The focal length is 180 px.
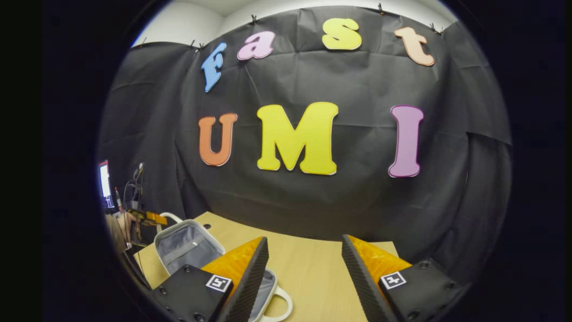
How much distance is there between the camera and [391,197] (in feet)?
1.999

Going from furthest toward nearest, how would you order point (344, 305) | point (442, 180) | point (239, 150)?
1. point (239, 150)
2. point (442, 180)
3. point (344, 305)

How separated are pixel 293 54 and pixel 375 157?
0.617m

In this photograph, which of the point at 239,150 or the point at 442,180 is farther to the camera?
the point at 239,150

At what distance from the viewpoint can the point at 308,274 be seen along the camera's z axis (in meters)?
0.509

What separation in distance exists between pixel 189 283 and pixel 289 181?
0.669 meters

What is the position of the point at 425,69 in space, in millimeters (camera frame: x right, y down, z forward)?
(563, -465, 484)

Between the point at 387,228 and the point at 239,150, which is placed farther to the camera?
the point at 239,150

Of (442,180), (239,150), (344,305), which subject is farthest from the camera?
(239,150)

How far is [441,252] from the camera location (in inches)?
21.62

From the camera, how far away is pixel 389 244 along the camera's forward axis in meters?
0.633

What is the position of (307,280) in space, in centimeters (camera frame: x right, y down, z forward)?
(6.4, 45.7, 47.8)

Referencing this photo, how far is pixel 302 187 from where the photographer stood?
71.0cm

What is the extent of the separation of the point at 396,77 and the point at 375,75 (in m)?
0.090

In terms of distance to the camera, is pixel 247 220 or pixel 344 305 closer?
pixel 344 305

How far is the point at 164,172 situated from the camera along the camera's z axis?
1002mm

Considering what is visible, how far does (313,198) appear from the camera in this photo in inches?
27.59

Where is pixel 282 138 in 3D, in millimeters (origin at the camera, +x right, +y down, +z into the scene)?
(-15, -104, 722)

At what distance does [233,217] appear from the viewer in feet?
2.940

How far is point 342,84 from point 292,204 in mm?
592

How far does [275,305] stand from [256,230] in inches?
18.97

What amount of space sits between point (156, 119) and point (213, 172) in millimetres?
660

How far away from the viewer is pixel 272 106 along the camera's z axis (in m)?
0.727
